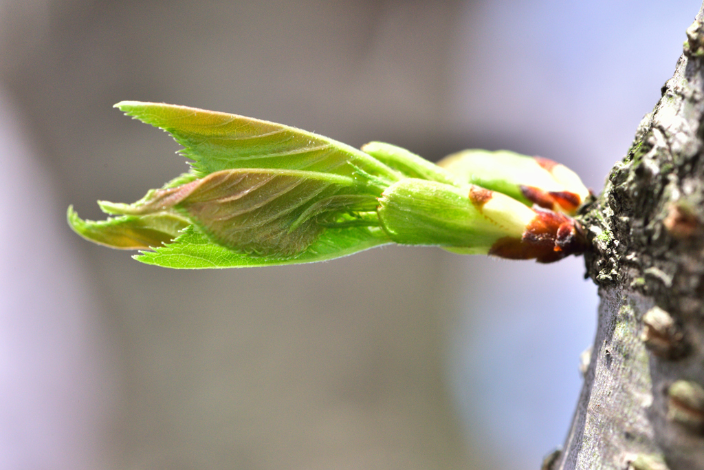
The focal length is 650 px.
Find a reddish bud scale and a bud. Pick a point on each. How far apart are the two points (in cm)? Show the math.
Reddish bud scale: at (544, 239), depth ≈ 3.7 cm
Bud: at (475, 222), depth ≈ 3.7 cm
Gap in the image plane ≈ 0.4 cm
Depth gap = 3.7 - 3.7 = 0.0 cm
Straight-line distance = √(gap in the image plane² + depth gap²) = √(0.4² + 0.0²) = 0.4 cm
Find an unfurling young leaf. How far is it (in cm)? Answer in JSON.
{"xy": [332, 200], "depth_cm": 3.7}
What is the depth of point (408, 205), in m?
0.036
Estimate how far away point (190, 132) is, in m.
0.035
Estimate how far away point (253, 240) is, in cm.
3.5
